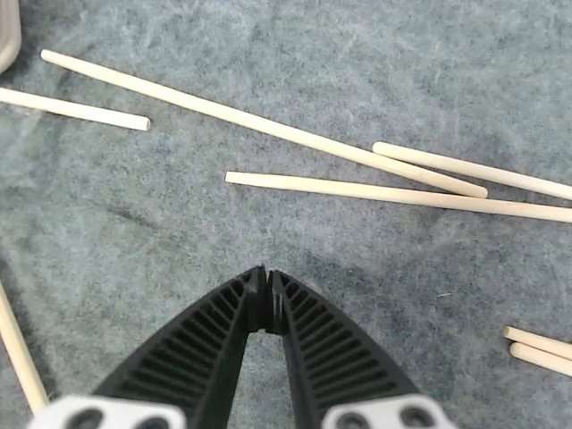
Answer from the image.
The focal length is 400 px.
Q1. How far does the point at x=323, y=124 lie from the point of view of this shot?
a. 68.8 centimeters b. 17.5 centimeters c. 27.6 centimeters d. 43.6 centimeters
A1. b.

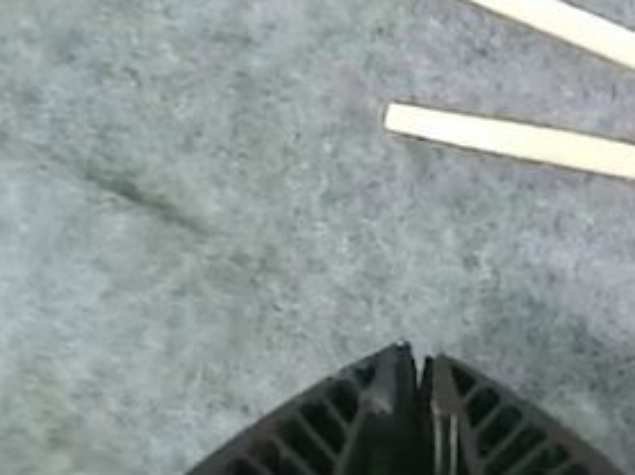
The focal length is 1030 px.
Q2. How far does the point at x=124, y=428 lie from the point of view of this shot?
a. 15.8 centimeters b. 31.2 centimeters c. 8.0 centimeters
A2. a.

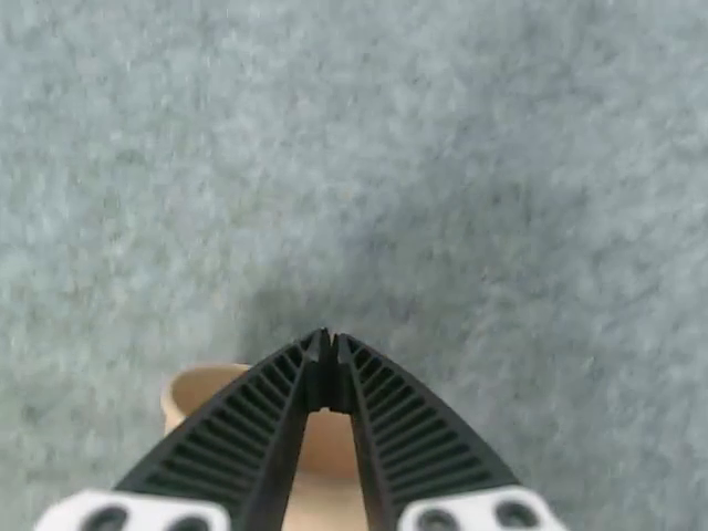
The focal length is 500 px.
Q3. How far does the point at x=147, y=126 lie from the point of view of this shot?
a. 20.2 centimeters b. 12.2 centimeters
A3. a.

